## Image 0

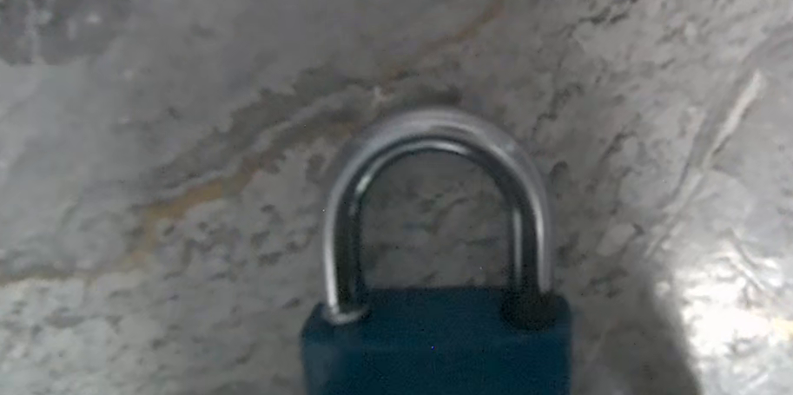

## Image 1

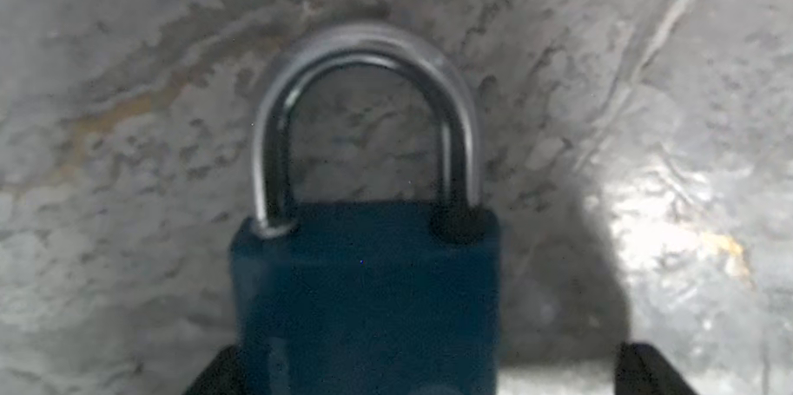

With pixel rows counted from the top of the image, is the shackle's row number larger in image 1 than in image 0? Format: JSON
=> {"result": "no"}
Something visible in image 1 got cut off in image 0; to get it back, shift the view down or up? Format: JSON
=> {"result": "down"}
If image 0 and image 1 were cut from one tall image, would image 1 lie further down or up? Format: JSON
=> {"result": "down"}
